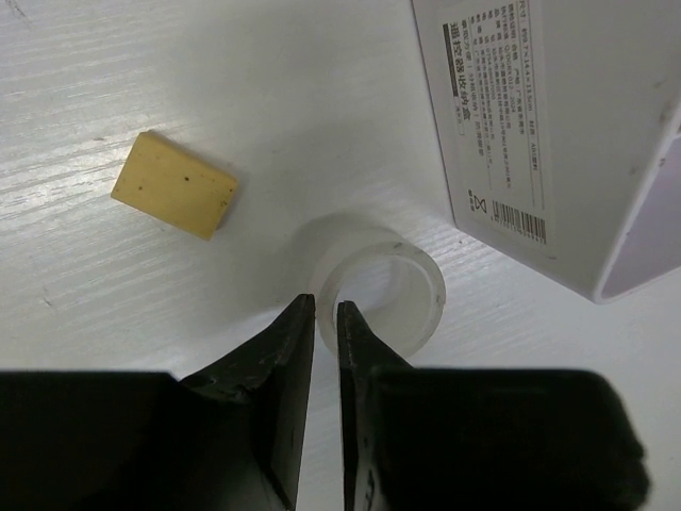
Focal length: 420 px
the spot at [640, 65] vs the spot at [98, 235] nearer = The spot at [640, 65].
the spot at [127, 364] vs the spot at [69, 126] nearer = The spot at [69, 126].
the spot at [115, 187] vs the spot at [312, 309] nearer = The spot at [115, 187].
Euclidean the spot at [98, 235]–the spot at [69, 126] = 35 mm.
